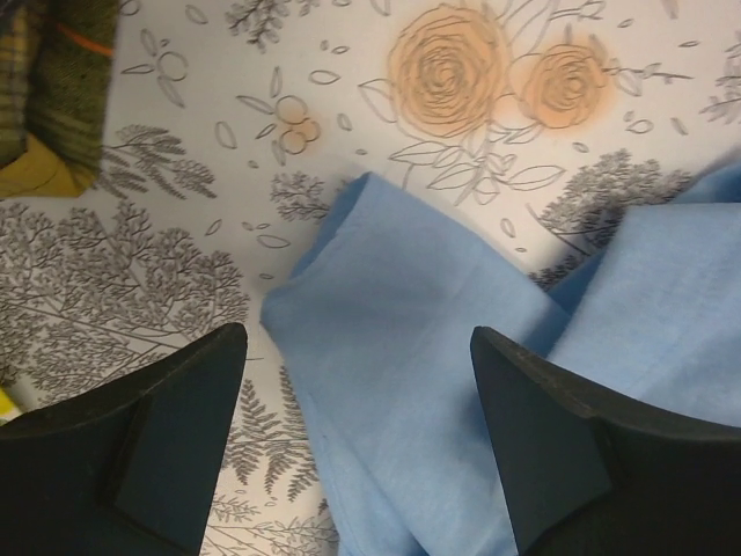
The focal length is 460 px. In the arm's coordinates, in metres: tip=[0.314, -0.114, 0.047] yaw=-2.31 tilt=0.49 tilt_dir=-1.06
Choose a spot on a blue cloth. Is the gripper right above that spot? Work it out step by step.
Blue cloth: at (372, 321)
Where the gripper would land: (347, 304)
Gap right in the image ≈ 0.009 m
Gap up in the image ≈ -0.007 m
Image right, in the arm's axes = (cos(yaw), sin(yaw)) = (cos(-2.31), sin(-2.31)) = (-0.674, -0.739)
Image up, in the arm's axes = (-sin(yaw), cos(yaw)) = (0.739, -0.674)
Move = gap right × image right + gap up × image up = 0.009 × (-0.674, -0.739) + (-0.007) × (0.739, -0.674) = (-0.011, -0.002) m
Goal = tip + move = (0.314, -0.114) + (-0.011, -0.002) = (0.303, -0.116) m
Length of the move = √((-0.011)² + (-0.002)²) = 0.011 m
Lined up (within 0.02 m)? 0.011 < 0.02, so yes
